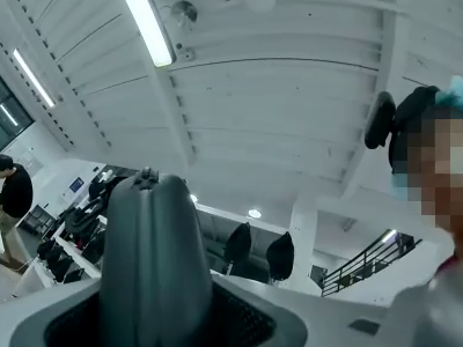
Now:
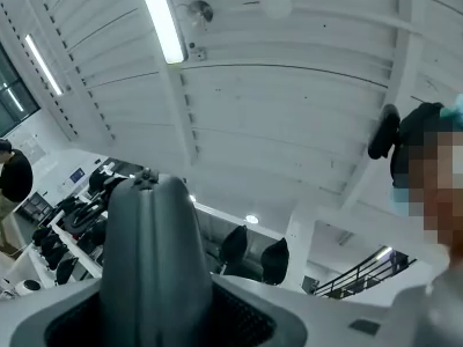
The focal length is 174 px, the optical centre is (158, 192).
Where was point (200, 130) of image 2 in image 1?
[195, 129]
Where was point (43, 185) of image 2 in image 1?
[43, 197]
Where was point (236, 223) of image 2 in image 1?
[239, 221]
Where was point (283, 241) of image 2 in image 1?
[286, 235]
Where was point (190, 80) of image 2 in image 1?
[180, 81]
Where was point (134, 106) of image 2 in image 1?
[127, 112]
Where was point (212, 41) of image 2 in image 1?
[199, 40]
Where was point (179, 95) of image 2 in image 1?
[171, 97]
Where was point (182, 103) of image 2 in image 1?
[174, 104]
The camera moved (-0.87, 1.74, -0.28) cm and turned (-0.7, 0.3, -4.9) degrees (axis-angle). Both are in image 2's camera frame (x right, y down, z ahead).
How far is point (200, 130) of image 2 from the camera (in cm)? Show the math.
Same point in image 1: (195, 129)
Lens distortion: small
Without the rotation = (195, 129) rotated by (0.7, -0.3, 4.9) degrees = (200, 130)
Disparity in x = 200 - 200 = 0 px, too small to triangulate
Depth by eye ≈ 207.8 cm
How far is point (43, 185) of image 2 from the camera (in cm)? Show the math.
Same point in image 1: (43, 197)
Lens distortion: too large to triangulate
Depth by eye ≈ 417.4 cm
